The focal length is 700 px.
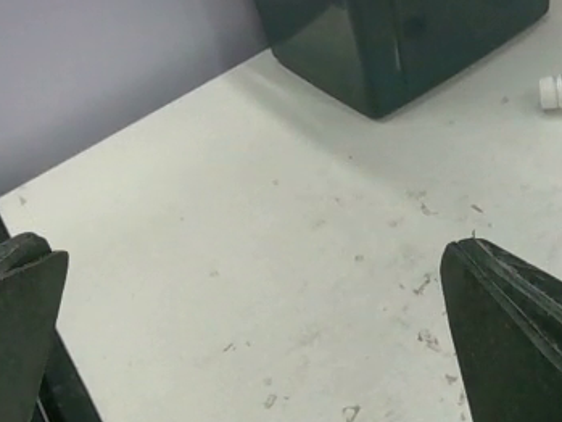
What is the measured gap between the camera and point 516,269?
0.121 meters

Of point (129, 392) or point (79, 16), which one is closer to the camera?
point (129, 392)

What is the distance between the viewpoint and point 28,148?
0.816 metres

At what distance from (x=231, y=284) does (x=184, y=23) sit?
15.18 inches

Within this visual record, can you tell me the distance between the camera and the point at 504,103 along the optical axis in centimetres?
68.9

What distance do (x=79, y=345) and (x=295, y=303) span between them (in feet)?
0.614

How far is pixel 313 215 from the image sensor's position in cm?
64.3

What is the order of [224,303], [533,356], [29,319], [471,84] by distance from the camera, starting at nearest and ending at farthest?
1. [533,356]
2. [29,319]
3. [224,303]
4. [471,84]

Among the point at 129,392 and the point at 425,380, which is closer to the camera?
the point at 425,380

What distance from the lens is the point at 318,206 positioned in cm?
64.8

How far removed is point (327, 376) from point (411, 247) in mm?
136

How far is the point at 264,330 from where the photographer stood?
559mm

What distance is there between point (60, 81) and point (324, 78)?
0.306 meters

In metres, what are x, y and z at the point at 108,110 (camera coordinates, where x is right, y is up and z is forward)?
(-0.212, 0.124, 0.847)

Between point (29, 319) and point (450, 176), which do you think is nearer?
point (29, 319)

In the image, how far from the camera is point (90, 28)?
781 millimetres

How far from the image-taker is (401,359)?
511mm

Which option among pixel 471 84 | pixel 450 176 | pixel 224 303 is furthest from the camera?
pixel 471 84

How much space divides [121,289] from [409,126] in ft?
1.052

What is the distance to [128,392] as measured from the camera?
1.795ft

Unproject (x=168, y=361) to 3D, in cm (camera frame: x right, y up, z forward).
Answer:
(-9.0, -11.9, 56.1)

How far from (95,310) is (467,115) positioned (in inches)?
15.73

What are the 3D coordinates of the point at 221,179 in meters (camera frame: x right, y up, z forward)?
(-0.061, 0.033, 0.712)
